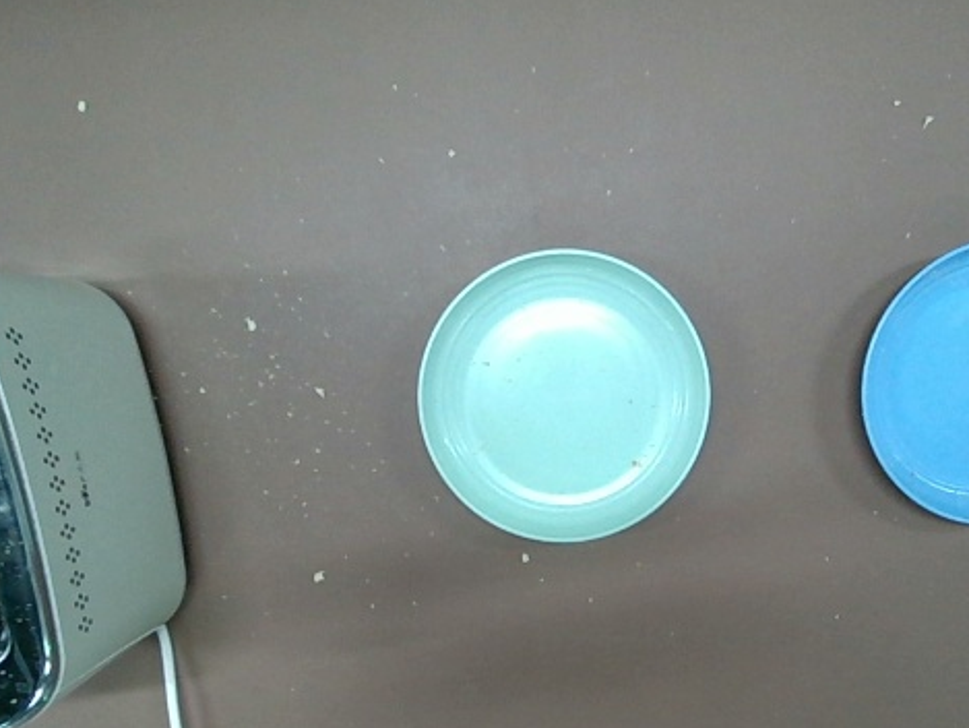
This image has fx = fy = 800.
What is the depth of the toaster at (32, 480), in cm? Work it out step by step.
Real size ≈ 24.3 cm
Opposite edges: (32, 278), (32, 716)
Size in pixels = 716 − 278 = 438 px
Distance = focal length × real size ÷ size in pixels = 800 × 24.3 ÷ 438 = 44.4 cm
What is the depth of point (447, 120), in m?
0.535
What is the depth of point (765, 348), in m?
0.562
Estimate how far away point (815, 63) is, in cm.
53.4
